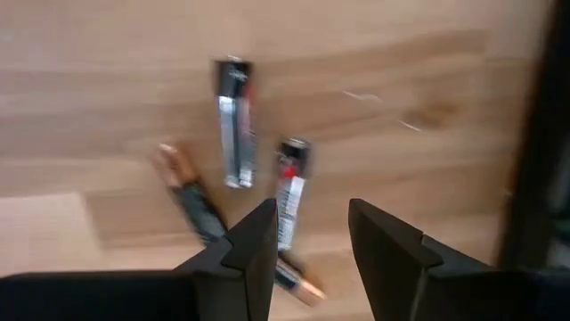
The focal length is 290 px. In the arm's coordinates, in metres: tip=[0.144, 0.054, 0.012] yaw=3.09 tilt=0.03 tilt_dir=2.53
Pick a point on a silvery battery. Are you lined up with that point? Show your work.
Silvery battery: pixel (234, 69)
Where the gripper would land: (312, 179)
Offset right in the image ≈ -0.033 m
Offset up in the image ≈ 0.048 m
Image right, in the arm's axes = (cos(yaw), sin(yaw)) = (cos(3.09), sin(3.09)) = (-0.999, 0.052)
Image up, in the arm's axes = (-sin(yaw), cos(yaw)) = (-0.052, -0.999)
Move = offset right × image right + offset up × image up = -0.033 × (-0.999, 0.052) + 0.048 × (-0.052, -0.999) = (0.030, -0.050) m
Goal = tip + move = (0.144, 0.054) + (0.030, -0.050) = (0.174, 0.004) m
Distance to move = √(0.030² + (-0.050)²) = 0.058 m
Lined up (within 0.02 m)? 0.058 ≥ 0.02, so no
